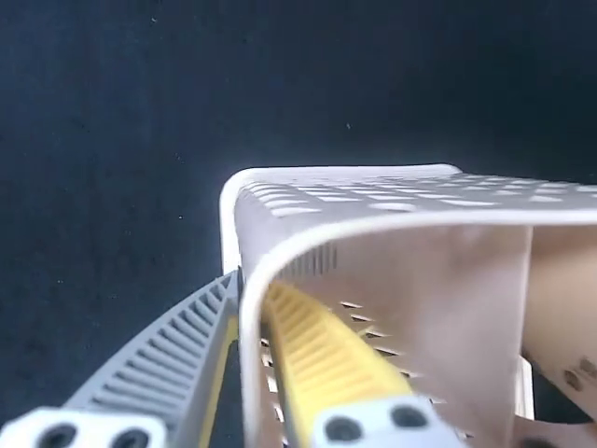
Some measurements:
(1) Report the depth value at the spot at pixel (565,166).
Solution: About 25.1 cm from the camera.
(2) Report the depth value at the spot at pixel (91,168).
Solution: About 25.5 cm from the camera.
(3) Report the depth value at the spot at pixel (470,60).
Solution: About 25.0 cm from the camera.
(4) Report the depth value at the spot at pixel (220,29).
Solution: About 25.1 cm from the camera.
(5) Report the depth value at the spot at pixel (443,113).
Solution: About 25.0 cm from the camera.
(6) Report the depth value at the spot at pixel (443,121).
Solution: About 25.0 cm from the camera.
